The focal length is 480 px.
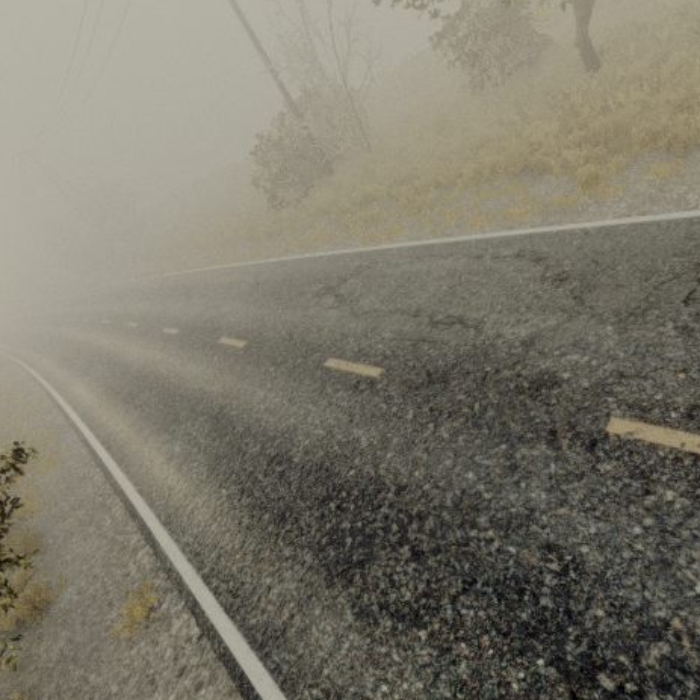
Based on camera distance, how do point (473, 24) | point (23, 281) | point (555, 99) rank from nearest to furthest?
point (555, 99) < point (473, 24) < point (23, 281)

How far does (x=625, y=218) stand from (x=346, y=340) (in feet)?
15.9

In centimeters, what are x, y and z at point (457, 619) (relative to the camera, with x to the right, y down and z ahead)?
(90, 222, 405)

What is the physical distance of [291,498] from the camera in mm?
6431

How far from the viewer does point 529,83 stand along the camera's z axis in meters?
13.8

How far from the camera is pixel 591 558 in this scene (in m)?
3.72

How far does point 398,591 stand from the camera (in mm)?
4553

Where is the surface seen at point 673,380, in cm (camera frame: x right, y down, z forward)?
(306, 28, 437)

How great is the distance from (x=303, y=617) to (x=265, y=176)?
1863 centimetres

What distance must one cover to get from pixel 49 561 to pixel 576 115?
14.8 metres

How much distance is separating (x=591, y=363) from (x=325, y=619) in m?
3.77

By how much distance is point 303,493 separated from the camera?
6349 mm

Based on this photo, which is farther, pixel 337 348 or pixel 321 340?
pixel 321 340

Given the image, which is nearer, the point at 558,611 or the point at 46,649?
the point at 558,611

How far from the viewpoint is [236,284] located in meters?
15.9

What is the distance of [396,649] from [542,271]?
5.20 meters

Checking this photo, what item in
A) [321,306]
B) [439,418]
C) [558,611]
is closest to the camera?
[558,611]

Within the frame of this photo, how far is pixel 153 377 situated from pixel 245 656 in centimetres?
957

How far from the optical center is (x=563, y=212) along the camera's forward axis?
324 inches

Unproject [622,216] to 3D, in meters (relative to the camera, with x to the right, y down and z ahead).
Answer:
(4.18, -2.05, 7.06)

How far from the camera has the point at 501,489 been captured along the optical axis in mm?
4635

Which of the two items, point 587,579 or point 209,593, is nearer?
point 587,579
